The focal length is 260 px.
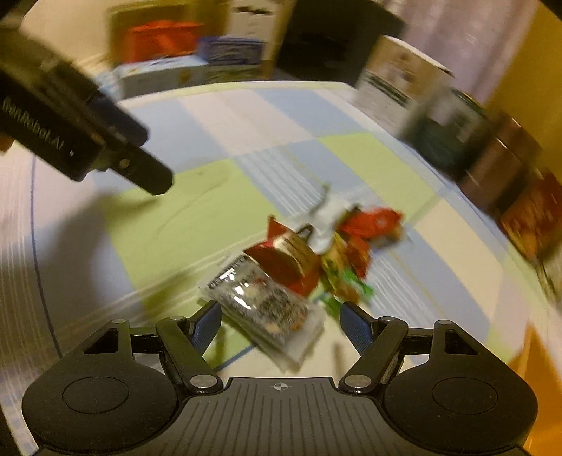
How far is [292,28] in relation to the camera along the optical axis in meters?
0.697

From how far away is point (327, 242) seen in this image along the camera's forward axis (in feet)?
0.661

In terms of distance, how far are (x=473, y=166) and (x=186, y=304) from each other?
539 millimetres

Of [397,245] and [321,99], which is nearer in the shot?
[397,245]

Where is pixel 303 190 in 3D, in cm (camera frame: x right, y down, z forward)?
(2.4, -5.5, 26.9)

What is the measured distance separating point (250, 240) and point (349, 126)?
0.332 metres

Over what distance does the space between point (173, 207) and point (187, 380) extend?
17.6 centimetres

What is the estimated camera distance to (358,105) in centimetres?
49.6

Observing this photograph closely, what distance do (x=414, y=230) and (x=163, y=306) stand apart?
279 millimetres

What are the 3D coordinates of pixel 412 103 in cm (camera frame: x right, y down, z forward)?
(25.4, -26.8, 40.4)

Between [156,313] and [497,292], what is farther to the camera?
[497,292]

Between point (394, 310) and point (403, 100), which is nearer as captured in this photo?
point (394, 310)

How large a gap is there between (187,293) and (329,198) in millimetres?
155

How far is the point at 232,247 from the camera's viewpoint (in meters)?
0.200

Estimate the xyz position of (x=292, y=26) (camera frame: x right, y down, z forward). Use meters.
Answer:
(0.045, -0.764, 0.693)

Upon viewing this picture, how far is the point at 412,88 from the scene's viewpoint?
38.9 cm

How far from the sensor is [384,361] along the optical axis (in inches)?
2.57

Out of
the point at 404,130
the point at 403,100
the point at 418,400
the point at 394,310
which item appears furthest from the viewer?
the point at 404,130

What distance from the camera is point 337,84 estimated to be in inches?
23.84

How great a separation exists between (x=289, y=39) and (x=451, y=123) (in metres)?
0.674

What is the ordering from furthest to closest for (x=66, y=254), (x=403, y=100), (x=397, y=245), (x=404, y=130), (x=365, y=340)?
(x=404, y=130)
(x=403, y=100)
(x=397, y=245)
(x=66, y=254)
(x=365, y=340)

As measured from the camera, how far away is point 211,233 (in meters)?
0.202

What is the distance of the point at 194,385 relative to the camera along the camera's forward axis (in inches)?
2.15
